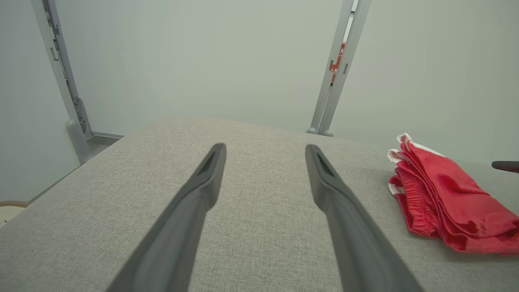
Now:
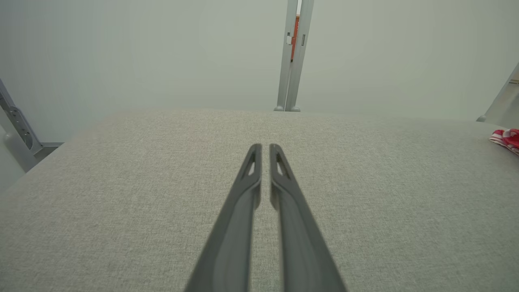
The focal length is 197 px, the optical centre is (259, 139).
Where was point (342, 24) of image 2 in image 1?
[387, 56]
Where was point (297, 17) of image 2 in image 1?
[343, 44]
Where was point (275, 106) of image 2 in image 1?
[309, 127]
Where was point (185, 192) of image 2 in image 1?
[231, 199]
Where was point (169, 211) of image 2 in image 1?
[218, 215]
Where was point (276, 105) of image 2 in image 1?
[310, 127]
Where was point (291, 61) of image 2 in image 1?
[331, 84]
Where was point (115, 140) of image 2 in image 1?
[170, 142]
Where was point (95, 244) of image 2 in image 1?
hidden
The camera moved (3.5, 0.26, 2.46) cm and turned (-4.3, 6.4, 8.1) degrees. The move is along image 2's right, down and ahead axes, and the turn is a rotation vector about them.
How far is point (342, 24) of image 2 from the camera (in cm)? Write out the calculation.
In image 1: (387, 56)
Lens distortion: small
With the camera's turn undone = (387, 56) rotated by (4.3, -6.4, -8.1) degrees = (348, 28)
Parallax in x = 348 - 342 = 6 px, too small to triangulate
Estimated depth ≈ 64.5 cm
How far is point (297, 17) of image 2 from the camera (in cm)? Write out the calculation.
In image 1: (343, 44)
Lens distortion: small
With the camera's turn undone = (343, 44) rotated by (4.3, -6.4, -8.1) degrees = (306, 19)
Parallax in x = 306 - 297 = 9 px, too small to triangulate
Estimated depth ≈ 62.9 cm
